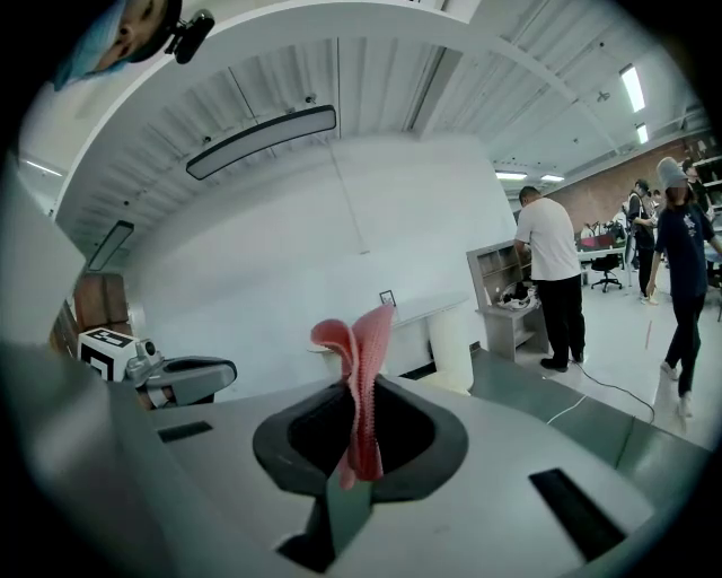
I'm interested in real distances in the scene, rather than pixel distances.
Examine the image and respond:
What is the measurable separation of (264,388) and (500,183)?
3.731 metres

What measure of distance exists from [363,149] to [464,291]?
1.857 meters

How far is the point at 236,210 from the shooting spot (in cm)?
144.5

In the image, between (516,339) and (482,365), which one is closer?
(516,339)

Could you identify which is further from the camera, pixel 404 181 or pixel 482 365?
pixel 404 181

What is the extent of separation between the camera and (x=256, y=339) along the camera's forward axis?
144.1cm

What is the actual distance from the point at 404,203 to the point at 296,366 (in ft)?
6.217

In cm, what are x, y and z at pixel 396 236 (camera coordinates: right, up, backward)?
(34.0, 49.5, -155.2)

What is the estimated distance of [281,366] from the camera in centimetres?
145.3

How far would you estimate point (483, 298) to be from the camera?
1491 millimetres

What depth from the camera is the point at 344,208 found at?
152.3cm

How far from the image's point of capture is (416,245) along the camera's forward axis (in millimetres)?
1564

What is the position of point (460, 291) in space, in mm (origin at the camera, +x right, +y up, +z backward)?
(1020, -32, -1585)

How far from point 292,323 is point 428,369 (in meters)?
1.374

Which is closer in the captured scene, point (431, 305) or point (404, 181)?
point (431, 305)

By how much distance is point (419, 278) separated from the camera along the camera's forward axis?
1557 mm

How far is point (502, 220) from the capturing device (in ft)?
5.427

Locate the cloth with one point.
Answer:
[355, 340]
